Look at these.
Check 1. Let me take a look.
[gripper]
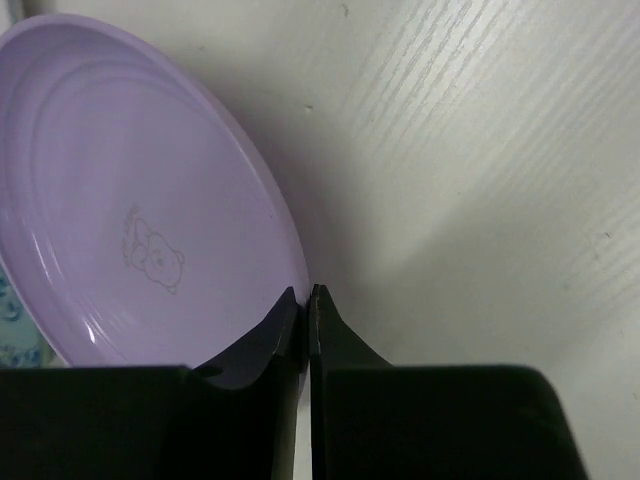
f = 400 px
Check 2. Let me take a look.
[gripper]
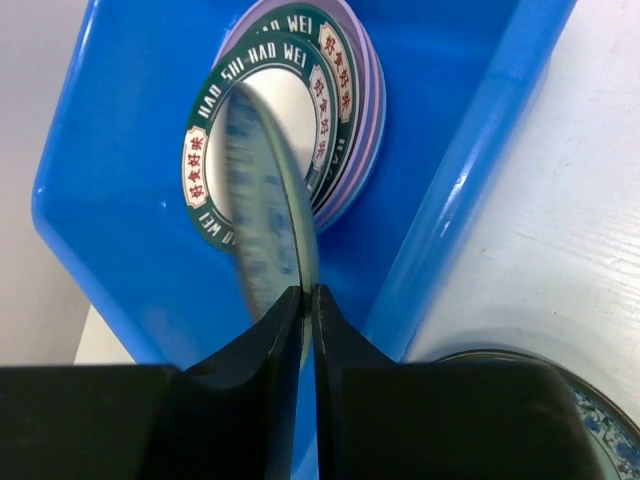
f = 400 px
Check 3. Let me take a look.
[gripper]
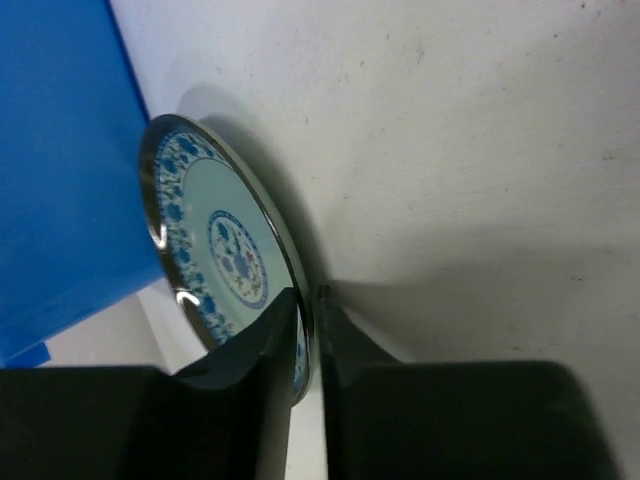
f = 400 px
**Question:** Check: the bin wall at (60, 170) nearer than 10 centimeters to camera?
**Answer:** No.

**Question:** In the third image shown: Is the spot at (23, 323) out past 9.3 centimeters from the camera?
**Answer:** Yes.

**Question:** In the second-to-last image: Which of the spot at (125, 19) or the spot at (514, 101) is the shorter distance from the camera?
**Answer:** spot at (514, 101)

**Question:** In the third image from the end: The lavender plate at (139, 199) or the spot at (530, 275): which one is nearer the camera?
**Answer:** spot at (530, 275)

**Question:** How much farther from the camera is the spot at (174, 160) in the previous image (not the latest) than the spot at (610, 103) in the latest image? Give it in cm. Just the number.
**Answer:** 37.1

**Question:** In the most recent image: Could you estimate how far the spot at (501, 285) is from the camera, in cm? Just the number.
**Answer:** 9.4

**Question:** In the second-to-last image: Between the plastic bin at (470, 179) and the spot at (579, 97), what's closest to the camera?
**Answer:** plastic bin at (470, 179)

